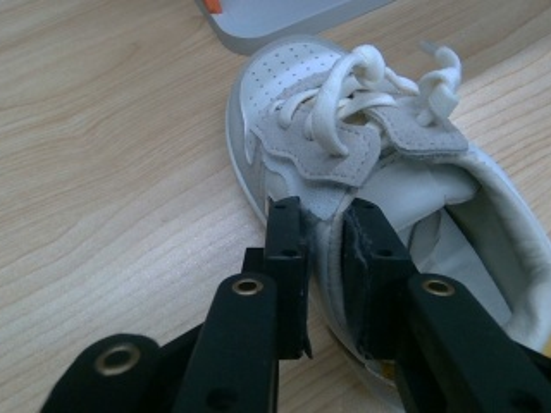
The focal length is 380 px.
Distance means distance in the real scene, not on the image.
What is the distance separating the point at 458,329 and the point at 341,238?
0.041 metres

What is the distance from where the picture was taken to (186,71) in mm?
210

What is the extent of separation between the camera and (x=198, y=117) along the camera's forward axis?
196mm

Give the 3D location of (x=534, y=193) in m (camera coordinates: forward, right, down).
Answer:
(0.163, 0.115, -0.006)

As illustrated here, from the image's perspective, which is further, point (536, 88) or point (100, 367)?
point (536, 88)

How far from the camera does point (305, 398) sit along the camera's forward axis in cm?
13.6

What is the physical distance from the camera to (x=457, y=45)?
20.3 centimetres

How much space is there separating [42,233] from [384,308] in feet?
0.534

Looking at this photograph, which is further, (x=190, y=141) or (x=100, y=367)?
(x=190, y=141)

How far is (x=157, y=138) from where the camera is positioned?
0.192 m

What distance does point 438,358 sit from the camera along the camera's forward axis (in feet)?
0.186

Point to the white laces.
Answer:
[365, 81]

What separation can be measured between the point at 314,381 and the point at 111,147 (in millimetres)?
147

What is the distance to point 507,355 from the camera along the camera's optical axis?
0.174 ft

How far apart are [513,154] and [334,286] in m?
0.133

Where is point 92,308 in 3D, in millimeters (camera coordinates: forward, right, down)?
(157, -76, 43)

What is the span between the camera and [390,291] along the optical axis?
7.6 cm

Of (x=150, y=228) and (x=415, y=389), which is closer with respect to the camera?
(x=415, y=389)

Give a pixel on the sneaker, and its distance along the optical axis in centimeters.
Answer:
(402, 172), 11.1 centimeters
